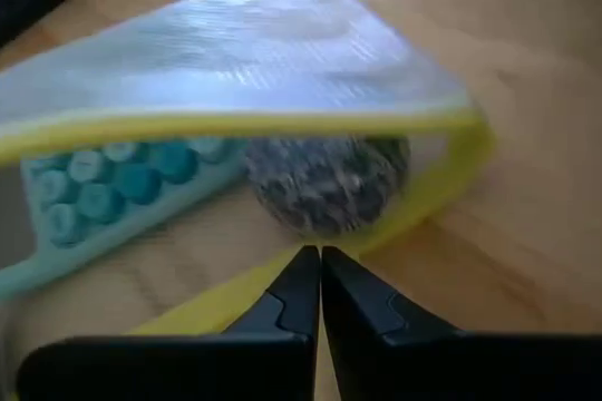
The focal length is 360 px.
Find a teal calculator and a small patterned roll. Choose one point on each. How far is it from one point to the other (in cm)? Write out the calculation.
Teal calculator: at (54, 206), depth ≈ 17.8 cm
Small patterned roll: at (328, 183), depth ≈ 12.0 cm
Difference across the image ≈ 13.0 cm
Depth difference = 17.8 - 12.0 = 5.8 cm
Straight-line distance = sqrt(difference across the image^2 + depth difference^2) = sqrt(13.0^2 + 5.8^2) = 14.2 cm
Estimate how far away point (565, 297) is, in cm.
11.2
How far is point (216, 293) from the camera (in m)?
0.145
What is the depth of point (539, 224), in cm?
12.6
